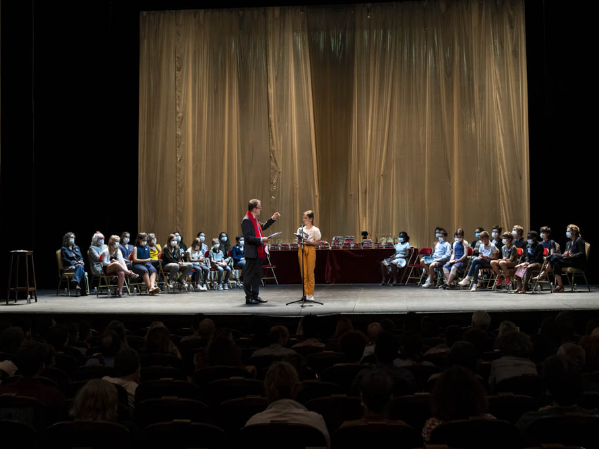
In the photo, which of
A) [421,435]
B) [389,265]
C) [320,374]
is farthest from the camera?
[389,265]

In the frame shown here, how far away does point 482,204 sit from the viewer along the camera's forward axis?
15.5 metres

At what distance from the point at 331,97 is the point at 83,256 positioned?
22.3ft

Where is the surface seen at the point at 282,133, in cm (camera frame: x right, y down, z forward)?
(-40, -217, 1622)

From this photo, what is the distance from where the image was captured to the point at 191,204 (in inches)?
647

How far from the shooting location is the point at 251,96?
53.8 ft

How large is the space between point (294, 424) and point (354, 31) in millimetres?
14747

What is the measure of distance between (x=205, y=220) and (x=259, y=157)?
1988 millimetres

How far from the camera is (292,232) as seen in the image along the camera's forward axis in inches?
628

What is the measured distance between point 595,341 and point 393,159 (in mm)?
12008

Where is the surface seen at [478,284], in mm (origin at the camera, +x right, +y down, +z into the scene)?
(3384, 1132, 12790)

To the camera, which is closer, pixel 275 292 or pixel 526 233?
pixel 275 292

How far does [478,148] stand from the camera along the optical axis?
1555 centimetres

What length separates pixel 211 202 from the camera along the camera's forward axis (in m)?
16.4

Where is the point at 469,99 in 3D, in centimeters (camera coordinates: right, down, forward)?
(393, -287, 1560)

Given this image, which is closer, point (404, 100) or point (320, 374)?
point (320, 374)

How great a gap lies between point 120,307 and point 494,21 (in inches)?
434

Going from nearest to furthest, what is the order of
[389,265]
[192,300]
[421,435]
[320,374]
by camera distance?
1. [421,435]
2. [320,374]
3. [192,300]
4. [389,265]

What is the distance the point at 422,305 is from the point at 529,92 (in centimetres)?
841

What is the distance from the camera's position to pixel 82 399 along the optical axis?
2688mm

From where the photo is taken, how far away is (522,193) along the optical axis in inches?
601

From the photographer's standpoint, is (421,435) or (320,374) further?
(320,374)

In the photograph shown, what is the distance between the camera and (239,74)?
16.5 m
